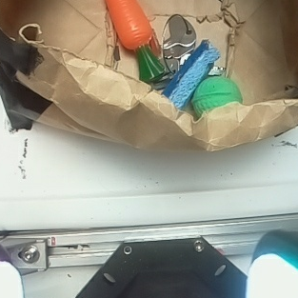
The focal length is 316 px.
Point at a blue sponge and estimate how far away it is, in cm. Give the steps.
Pixel: (192, 73)
Edge pixels: (181, 66), (201, 80)
Apparent size = √((201 - 181)² + (80 - 66)²) = 24 px
True size ≈ 2.1 cm
Depth = focal length × true size / apparent size = 316 × 2.1 / 24 = 27.7 cm
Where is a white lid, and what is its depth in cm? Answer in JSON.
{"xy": [149, 178], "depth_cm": 29.9}
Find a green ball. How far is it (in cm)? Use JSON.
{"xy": [216, 93], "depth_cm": 24.6}
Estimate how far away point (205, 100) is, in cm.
24.8
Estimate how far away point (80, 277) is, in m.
0.300
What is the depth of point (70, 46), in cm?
28.5
